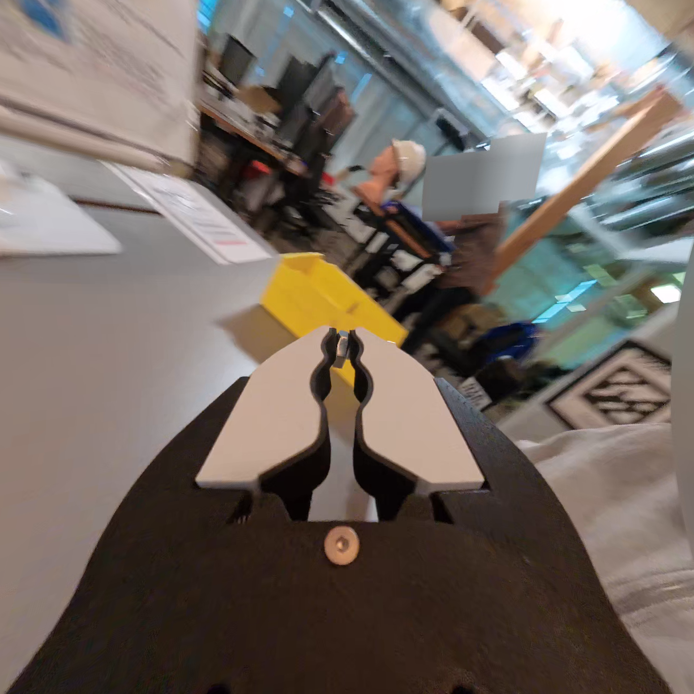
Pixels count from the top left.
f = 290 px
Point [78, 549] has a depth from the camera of 182 mm.
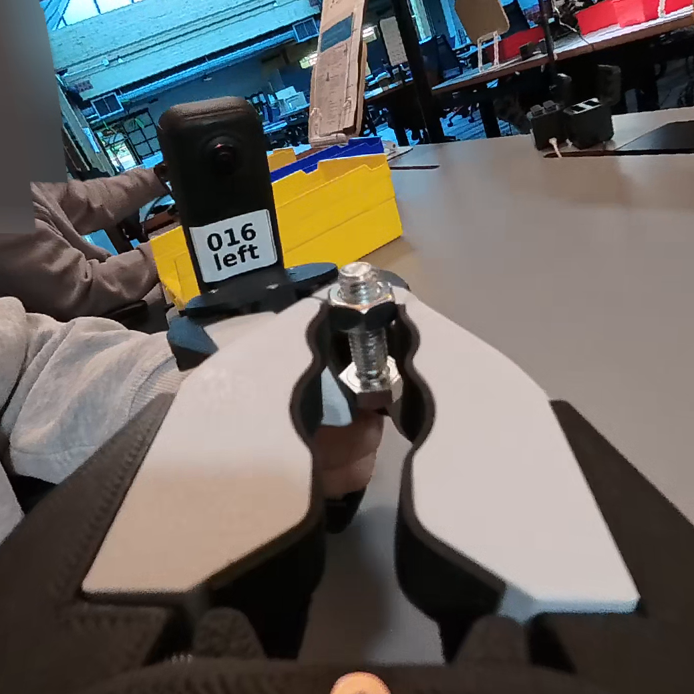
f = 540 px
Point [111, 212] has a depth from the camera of 1363 mm.
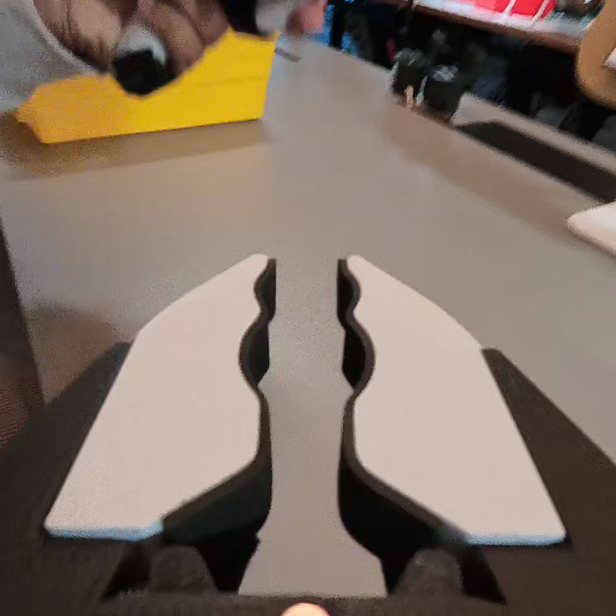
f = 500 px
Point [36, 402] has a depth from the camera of 267 mm.
